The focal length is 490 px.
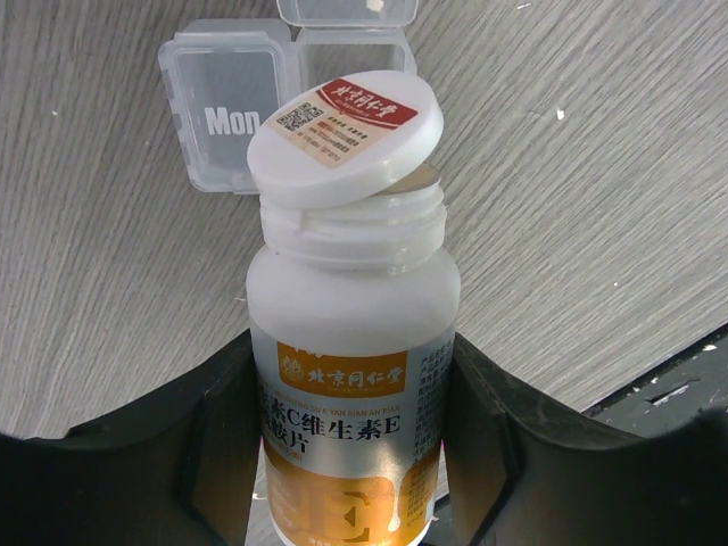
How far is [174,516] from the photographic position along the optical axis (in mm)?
72

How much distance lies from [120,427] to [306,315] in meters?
0.04

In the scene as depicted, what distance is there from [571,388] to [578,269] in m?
0.08

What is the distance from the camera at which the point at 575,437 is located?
66mm

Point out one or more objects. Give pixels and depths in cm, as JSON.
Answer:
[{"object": "cap", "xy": [349, 137], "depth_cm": 8.9}, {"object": "pill box", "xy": [230, 114], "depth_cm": 11.7}]

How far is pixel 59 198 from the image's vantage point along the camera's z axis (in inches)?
6.24

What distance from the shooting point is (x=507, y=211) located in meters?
0.17

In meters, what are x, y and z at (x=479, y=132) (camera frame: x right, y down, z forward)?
(0.034, -0.042, 0.147)

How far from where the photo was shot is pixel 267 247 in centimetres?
10.2

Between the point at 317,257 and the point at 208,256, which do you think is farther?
the point at 208,256

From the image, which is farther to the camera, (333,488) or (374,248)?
(333,488)

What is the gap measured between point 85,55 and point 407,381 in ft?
0.39

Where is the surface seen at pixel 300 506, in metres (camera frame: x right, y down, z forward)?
(-0.015, 0.057, 0.119)

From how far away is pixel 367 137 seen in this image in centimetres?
8.8

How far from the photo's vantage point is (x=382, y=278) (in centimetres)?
9.5

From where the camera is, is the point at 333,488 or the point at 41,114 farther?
the point at 41,114

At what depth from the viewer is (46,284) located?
0.18 metres
